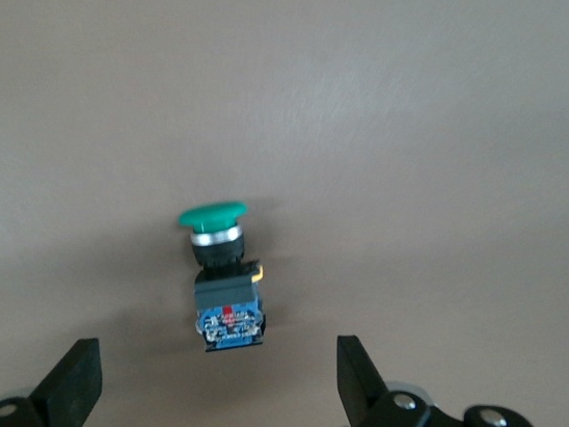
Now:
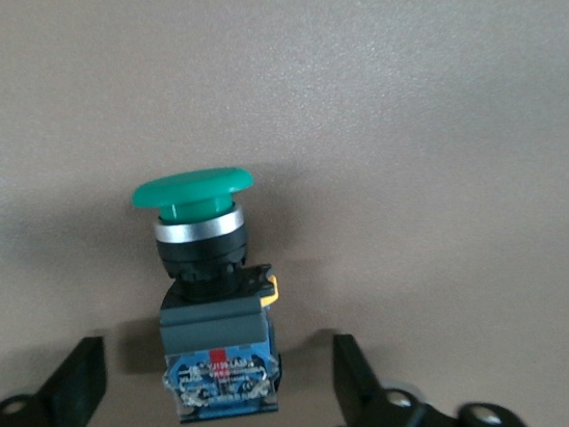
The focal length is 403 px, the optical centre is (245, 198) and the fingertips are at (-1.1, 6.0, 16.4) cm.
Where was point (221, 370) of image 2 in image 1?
[229, 319]
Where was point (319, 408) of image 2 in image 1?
[291, 349]
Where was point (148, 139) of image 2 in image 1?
[183, 185]
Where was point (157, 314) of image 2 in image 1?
[192, 287]
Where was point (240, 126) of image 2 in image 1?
[241, 175]
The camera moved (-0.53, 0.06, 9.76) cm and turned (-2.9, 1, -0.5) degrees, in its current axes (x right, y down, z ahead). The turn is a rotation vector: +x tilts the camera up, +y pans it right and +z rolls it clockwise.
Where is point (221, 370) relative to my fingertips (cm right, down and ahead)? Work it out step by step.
Match in image 1: (229, 319)
Lens distortion: small
Corrected for the turn = (229, 319) rotated by (2.9, -1, 0.5) degrees = (221, 297)
Disparity in y = 297 − 370 = -73 px
Pixels from centre = 297 − 198 = 99 px
Depth = (focal length × move down − pixels from centre × move ahead) ÷ disparity = (403 × 0.06 − 99 × 9.76) ÷ (-73) = (24.18 − 966.24) ÷ (-73) = -942.06 ÷ (-73) = 12.9 cm
Right of the camera = (x − centre x) × depth ÷ focal length = (221 − 245) × 12.9 ÷ 403 = -0.8 cm
Down from the camera = (y − centre y) × depth ÷ focal length = (370 − 198) × 12.9 ÷ 403 = 5.5 cm
From the fingertips = (right, down, depth) − fingertips = (-0.8, 5.5, 12.9) − (-1.1, 6.0, 16.4) = (0.3, -0.5, -3.5) cm
Would the fingertips close on that exact spot? maybe
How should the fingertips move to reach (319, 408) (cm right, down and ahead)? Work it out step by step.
Match in image 1: (291, 349)
Lens distortion: small
Corrected for the turn = (291, 349) rotated by (2.9, -1, 0.5) degrees = (282, 326)
Disparity in y = 326 − 408 = -82 px
Pixels from centre = 326 − 198 = 128 px
Depth = (focal length × move down − pixels from centre × move ahead) ÷ disparity = (403 × 0.06 − 128 × 9.76) ÷ (-82) = (24.18 − 1249.28) ÷ (-82) = -1225.1 ÷ (-82) = 14.9 cm
Right of the camera = (x − centre x) × depth ÷ focal length = (319 − 245) × 14.9 ÷ 403 = 2.7 cm
Down from the camera = (y − centre y) × depth ÷ focal length = (408 − 198) × 14.9 ÷ 403 = 7.8 cm
From the fingertips = (right, down, depth) − fingertips = (2.7, 7.8, 14.9) − (-1.1, 6.0, 16.4) = (3.8, 1.8, -1.5) cm
Would the fingertips close on that exact spot? no
